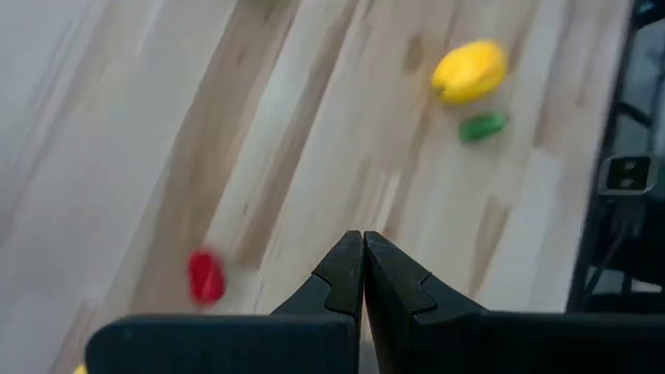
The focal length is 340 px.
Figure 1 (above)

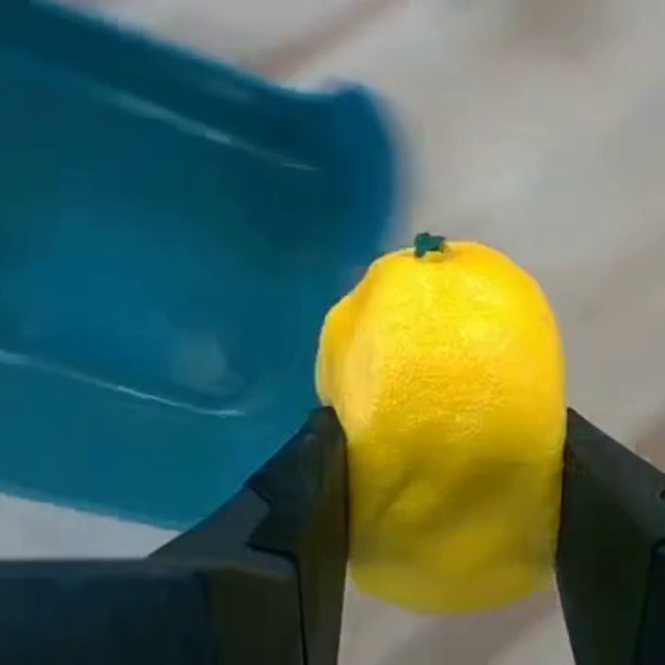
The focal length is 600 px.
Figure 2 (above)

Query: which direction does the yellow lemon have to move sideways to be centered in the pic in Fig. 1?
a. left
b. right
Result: a.
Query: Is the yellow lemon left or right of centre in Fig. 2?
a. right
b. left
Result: a.
